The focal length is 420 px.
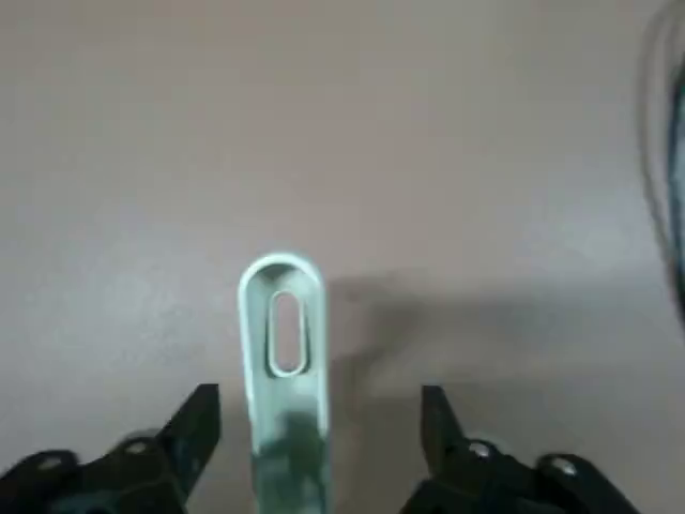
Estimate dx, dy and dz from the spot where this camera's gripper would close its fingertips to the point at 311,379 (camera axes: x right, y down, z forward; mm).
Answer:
(-5, -4, 11)

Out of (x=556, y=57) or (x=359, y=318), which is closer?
(x=359, y=318)

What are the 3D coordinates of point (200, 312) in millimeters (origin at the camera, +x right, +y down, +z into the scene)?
(-81, 28, 234)

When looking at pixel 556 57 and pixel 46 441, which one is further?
pixel 556 57

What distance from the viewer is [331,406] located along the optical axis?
9.05 inches

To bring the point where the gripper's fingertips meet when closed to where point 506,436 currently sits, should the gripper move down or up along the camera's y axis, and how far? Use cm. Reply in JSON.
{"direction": "down", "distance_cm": 4.6}

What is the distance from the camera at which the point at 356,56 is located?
25.7 centimetres

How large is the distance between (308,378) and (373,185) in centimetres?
12.5

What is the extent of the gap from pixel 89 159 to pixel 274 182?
0.111m

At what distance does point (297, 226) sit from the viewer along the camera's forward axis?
0.794ft

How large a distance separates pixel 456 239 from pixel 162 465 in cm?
19.3

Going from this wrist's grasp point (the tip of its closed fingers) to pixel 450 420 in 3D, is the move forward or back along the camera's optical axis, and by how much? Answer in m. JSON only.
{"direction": "back", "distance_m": 0.039}

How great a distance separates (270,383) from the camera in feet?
0.520

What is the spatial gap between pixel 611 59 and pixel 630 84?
20 millimetres

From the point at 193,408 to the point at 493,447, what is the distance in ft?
0.280

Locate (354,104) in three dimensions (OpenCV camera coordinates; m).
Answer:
(0.006, -0.097, 0.252)

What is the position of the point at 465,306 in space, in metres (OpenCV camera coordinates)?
(0.069, 0.025, 0.238)

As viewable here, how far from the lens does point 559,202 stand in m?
0.248

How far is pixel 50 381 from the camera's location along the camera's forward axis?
227 millimetres

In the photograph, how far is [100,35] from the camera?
25.4 cm

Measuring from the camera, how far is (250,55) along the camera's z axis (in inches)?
10.04

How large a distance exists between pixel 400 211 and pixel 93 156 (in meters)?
0.185

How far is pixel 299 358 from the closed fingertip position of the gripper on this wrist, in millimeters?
78

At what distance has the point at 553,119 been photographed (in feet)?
0.835
